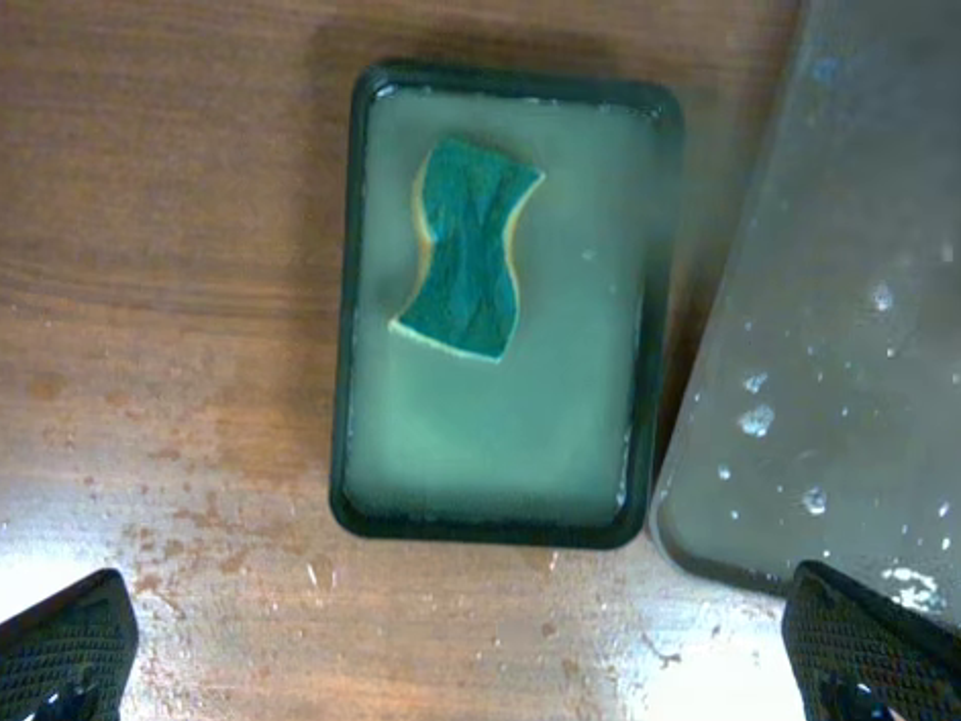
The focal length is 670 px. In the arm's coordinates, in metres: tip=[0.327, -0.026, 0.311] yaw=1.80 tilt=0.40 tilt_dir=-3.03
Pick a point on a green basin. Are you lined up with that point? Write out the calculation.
Green basin: pixel (494, 450)
Spot straight below the gripper: (440, 391)
Error right in the picture ≈ 0.036 m
Error up in the picture ≈ -0.037 m
Picture right, in the arm's axes = (cos(yaw), sin(yaw)) = (cos(1.80), sin(1.80)) = (-0.227, 0.974)
Picture up, in the arm's axes = (-sin(yaw), cos(yaw)) = (-0.974, -0.227)
Move = error right × picture right + error up × picture up = 0.036 × (-0.227, 0.974) + (-0.037) × (-0.974, -0.227) = (0.028, 0.043) m
Goal = tip + move = (0.327, -0.026) + (0.028, 0.043) = (0.355, 0.017) m
Length of the move = √(0.028² + 0.043²) = 0.051 m
Lined up (within 0.02 m)? 0.051 ≥ 0.02, so no
